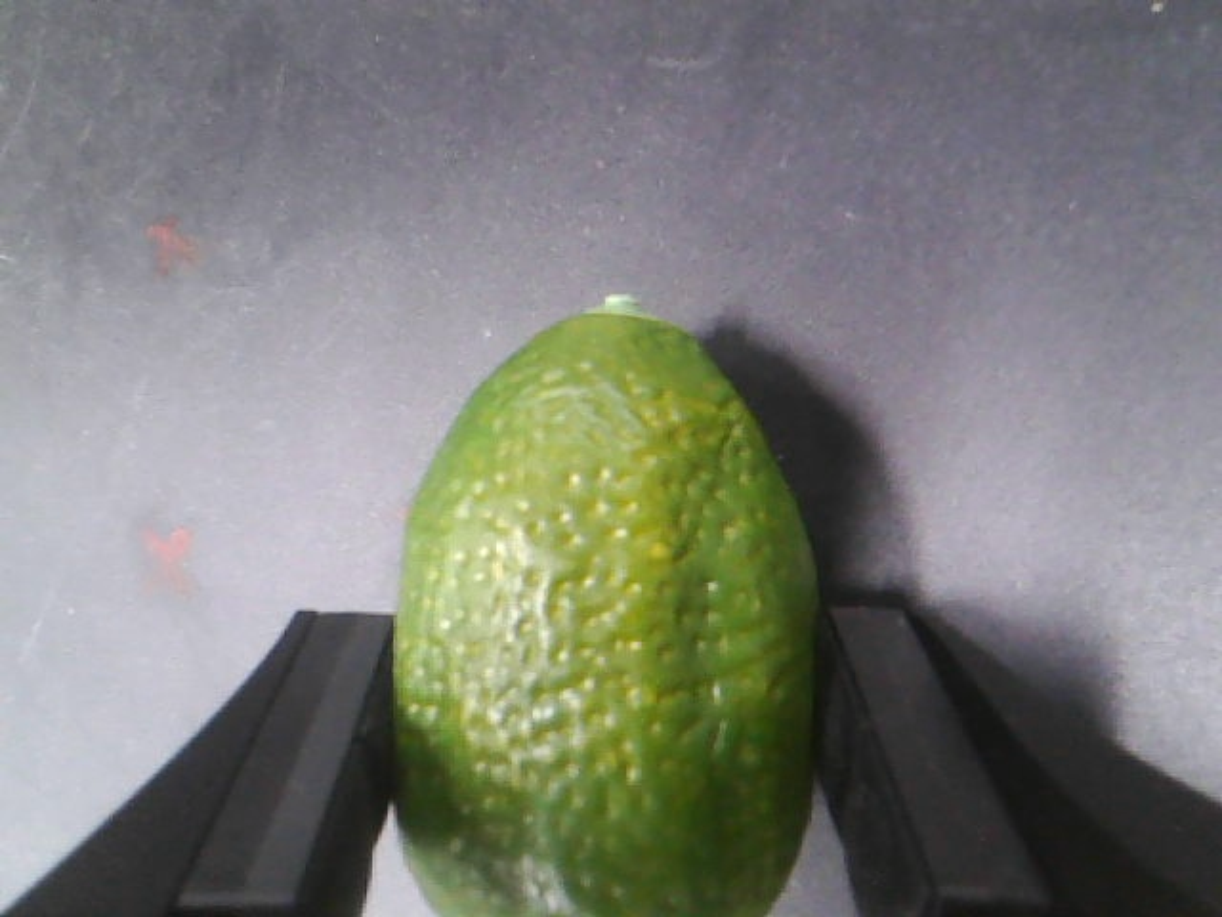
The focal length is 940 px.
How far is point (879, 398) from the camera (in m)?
0.128
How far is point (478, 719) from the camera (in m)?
0.101
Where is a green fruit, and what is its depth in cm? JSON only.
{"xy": [604, 629], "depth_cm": 9.9}
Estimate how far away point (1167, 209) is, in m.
0.116
